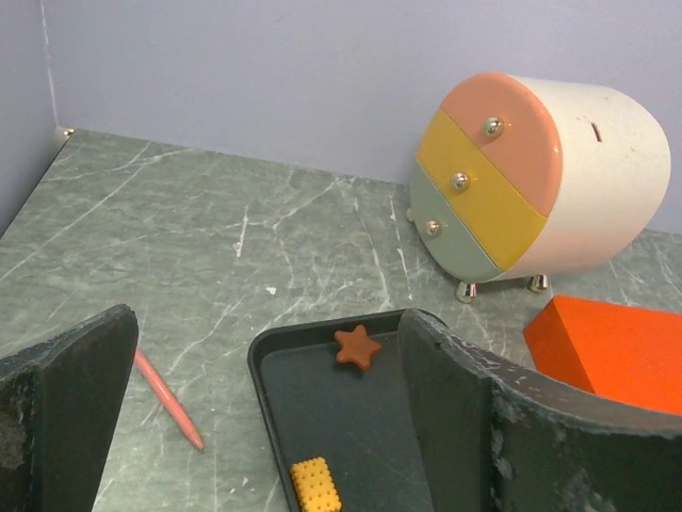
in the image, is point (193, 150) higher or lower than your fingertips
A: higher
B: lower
A
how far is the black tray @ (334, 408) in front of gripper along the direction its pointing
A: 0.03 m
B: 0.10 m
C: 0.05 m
B
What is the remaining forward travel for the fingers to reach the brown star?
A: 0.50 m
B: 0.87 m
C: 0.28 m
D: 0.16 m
D
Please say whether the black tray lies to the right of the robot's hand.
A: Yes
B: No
A
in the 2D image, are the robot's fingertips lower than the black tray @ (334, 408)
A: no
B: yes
A
